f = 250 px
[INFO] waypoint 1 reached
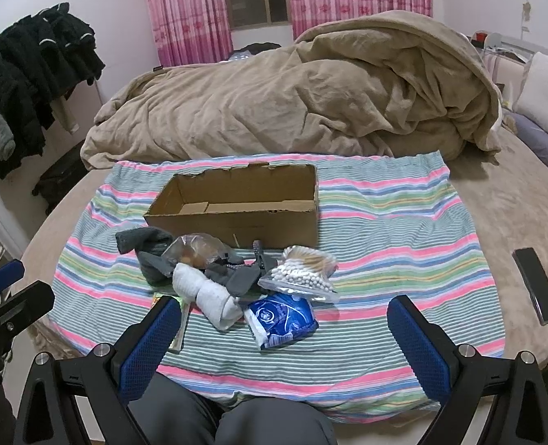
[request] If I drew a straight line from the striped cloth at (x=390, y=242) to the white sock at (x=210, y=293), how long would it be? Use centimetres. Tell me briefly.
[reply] Straight line: 25.1 centimeters.
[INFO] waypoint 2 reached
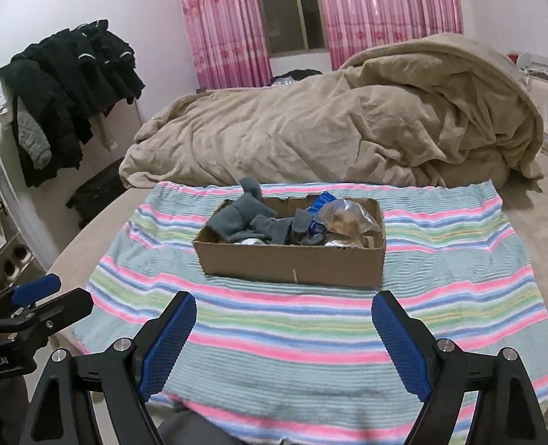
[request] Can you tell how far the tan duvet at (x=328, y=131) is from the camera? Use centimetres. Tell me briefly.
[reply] Its depth is about 48.4 centimeters.
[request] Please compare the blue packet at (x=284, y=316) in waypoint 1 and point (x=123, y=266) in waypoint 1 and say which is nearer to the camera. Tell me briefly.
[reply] Closer: the blue packet at (x=284, y=316) in waypoint 1
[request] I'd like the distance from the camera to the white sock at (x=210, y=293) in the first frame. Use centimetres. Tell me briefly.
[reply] The camera is 26.2 centimeters from the white sock at (x=210, y=293) in the first frame.
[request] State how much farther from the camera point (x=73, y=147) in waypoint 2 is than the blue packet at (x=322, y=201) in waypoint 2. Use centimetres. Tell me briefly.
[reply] I'd say 58.4 centimeters.
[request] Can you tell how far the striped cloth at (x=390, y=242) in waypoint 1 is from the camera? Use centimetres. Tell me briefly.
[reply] About 33.3 centimeters.
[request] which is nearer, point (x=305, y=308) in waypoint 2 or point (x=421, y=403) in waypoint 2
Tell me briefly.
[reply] Point (x=421, y=403) in waypoint 2 is closer to the camera.
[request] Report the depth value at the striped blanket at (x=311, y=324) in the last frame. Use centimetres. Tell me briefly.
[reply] 27.6 centimeters, roughly.
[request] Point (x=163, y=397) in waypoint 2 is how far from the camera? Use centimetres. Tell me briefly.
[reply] Looks like 23.6 centimeters.
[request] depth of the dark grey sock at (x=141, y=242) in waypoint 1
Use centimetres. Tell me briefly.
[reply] Approximately 27.9 centimeters.
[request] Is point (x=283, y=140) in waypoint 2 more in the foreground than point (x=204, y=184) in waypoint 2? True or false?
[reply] True
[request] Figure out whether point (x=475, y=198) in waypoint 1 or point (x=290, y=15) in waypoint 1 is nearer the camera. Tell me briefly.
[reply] That's point (x=475, y=198) in waypoint 1.
